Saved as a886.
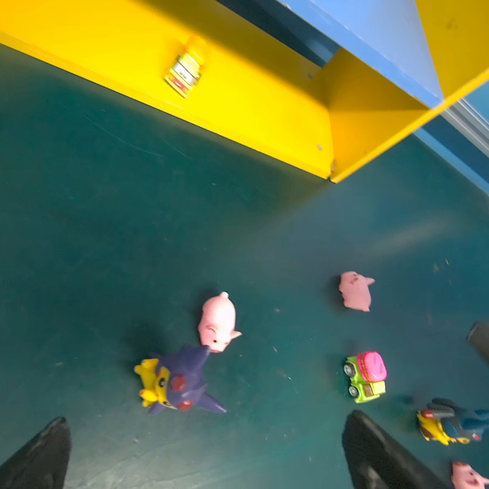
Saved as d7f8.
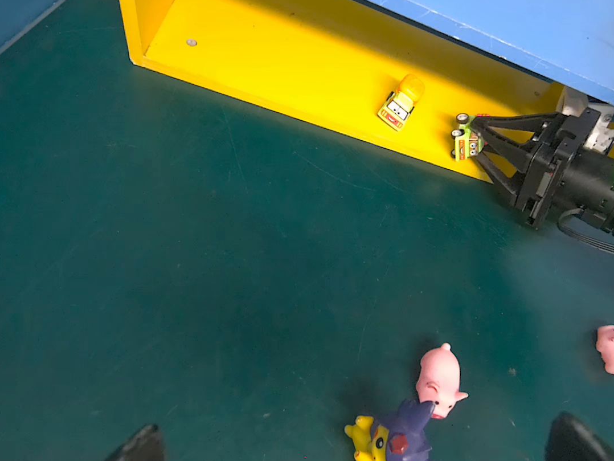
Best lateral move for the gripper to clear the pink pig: left.
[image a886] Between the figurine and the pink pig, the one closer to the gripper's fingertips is the figurine.
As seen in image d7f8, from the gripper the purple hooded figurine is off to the right.
